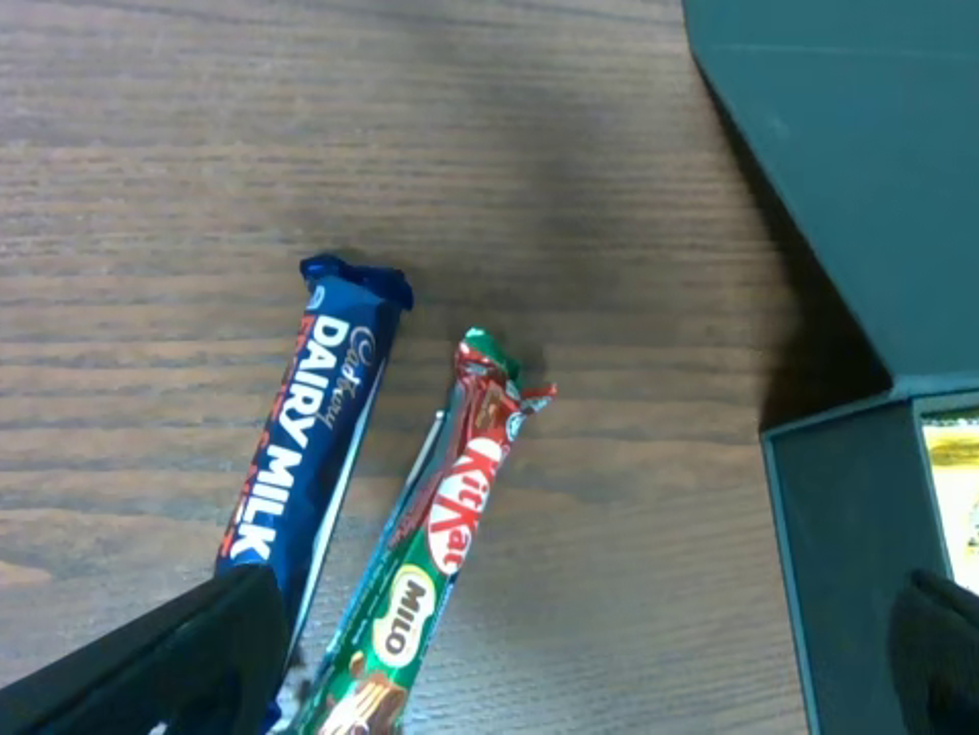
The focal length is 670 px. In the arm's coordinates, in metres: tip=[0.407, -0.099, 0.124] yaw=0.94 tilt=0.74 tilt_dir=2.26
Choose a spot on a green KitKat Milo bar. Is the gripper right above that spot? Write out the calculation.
Green KitKat Milo bar: pixel (443, 542)
Going straight down, the gripper lands at: (487, 566)
Gap right in the picture ~ -0.016 m
Gap up in the picture ~ 0.008 m
Picture right, in the arm's axes = (cos(yaw), sin(yaw)) = (cos(0.94), sin(0.94)) = (0.590, 0.808)
Picture up, in the arm's axes = (-sin(yaw), cos(yaw)) = (-0.808, 0.590)
Move = gap right * picture right + gap up * picture up = -0.016 * (0.590, 0.808) + 0.008 * (-0.808, 0.590) = (-0.016, -0.008) m
Goal = tip + move = (0.407, -0.099) + (-0.016, -0.008) = (0.391, -0.107) m
Length of the move = sqrt((-0.016)**2 + (-0.008)**2) = 0.018 m
Lined up (within 0.02 m)? 0.018 < 0.02, so yes
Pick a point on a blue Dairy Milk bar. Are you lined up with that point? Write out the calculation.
Blue Dairy Milk bar: pixel (311, 439)
Going straight down, the gripper lands at: (487, 566)
Gap right in the picture ~ -0.056 m
Gap up in the picture ~ 0.037 m
Picture right, in the arm's axes = (cos(yaw), sin(yaw)) = (cos(0.94), sin(0.94)) = (0.590, 0.808)
Picture up, in the arm's axes = (-sin(yaw), cos(yaw)) = (-0.808, 0.590)
Move = gap right * picture right + gap up * picture up = -0.056 * (0.590, 0.808) + 0.037 * (-0.808, 0.590) = (-0.063, -0.023) m
Goal = tip + move = (0.407, -0.099) + (-0.063, -0.023) = (0.344, -0.122) m
Length of the move = sqrt((-0.063)**2 + (-0.023)**2) = 0.067 m
Lined up (within 0.02 m)? 0.067 >= 0.02, so no
